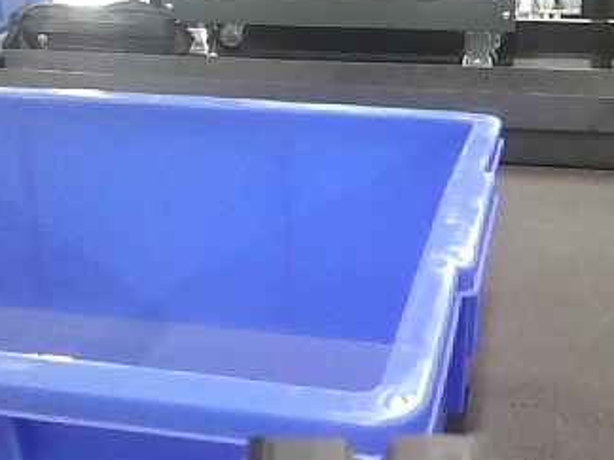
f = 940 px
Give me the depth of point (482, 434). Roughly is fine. 557 mm
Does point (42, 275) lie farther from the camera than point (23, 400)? yes
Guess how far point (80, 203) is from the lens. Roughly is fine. 673 mm
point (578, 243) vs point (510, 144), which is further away point (510, 144)
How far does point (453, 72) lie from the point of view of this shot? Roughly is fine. 1117 mm
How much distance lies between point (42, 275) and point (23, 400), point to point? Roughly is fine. 407 mm
